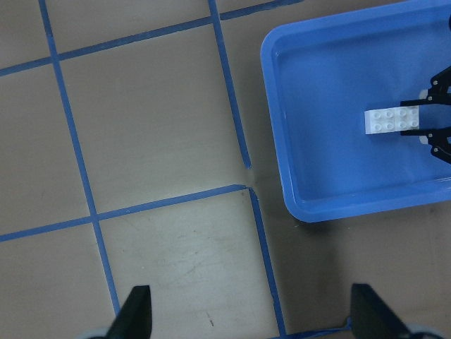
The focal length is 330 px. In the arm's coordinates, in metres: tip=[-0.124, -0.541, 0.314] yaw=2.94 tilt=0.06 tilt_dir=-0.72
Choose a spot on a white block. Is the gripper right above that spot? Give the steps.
White block: at (395, 119)
Spot straight below the gripper: (247, 193)
Error right in the image ≈ 0.201 m
Error up in the image ≈ 0.101 m
Image right, in the arm's axes = (cos(yaw), sin(yaw)) = (cos(2.94), sin(2.94)) = (-0.980, 0.200)
Image up, in the arm's axes = (-sin(yaw), cos(yaw)) = (-0.200, -0.980)
Move = error right * image right + error up * image up = 0.201 * (-0.980, 0.200) + 0.101 * (-0.200, -0.980) = (-0.217, -0.059) m
New position = tip + move = (-0.124, -0.541) + (-0.217, -0.059) = (-0.341, -0.600) m
Length of the move = sqrt((-0.217)^2 + (-0.059)^2) = 0.225 m
Lined up (within 0.02 m)? 0.225 >= 0.02, so no
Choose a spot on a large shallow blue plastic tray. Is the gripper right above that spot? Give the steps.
Large shallow blue plastic tray: at (334, 67)
Spot straight below the gripper: (247, 193)
Error right in the image ≈ 0.123 m
Error up in the image ≈ 0.176 m
Image right, in the arm's axes = (cos(yaw), sin(yaw)) = (cos(2.94), sin(2.94)) = (-0.980, 0.200)
Image up, in the arm's axes = (-sin(yaw), cos(yaw)) = (-0.200, -0.980)
Move = error right * image right + error up * image up = 0.123 * (-0.980, 0.200) + 0.176 * (-0.200, -0.980) = (-0.156, -0.148) m
New position = tip + move = (-0.124, -0.541) + (-0.156, -0.148) = (-0.280, -0.689) m
Length of the move = sqrt((-0.156)^2 + (-0.148)^2) = 0.215 m
Lined up (within 0.02 m)? 0.215 >= 0.02, so no
